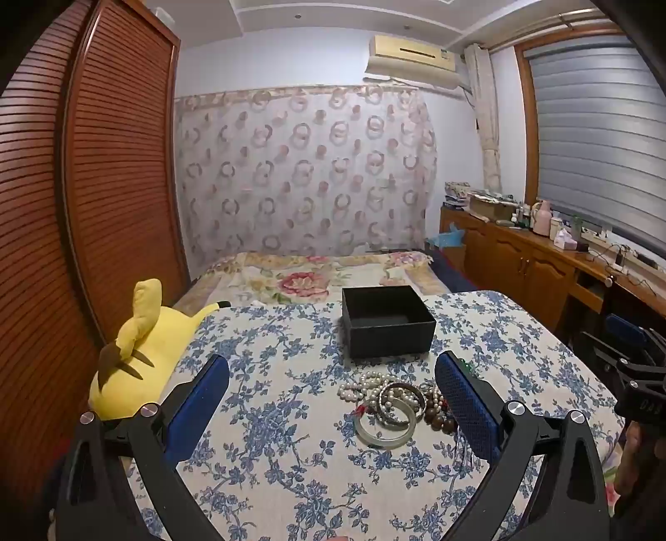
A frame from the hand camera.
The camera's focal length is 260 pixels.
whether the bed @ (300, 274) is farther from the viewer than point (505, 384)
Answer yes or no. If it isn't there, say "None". Yes
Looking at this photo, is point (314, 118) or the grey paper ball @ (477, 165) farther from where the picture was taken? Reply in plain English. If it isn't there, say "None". None
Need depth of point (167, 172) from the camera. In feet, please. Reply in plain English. In this image, the depth of point (167, 172) is roughly 3.3 ft.
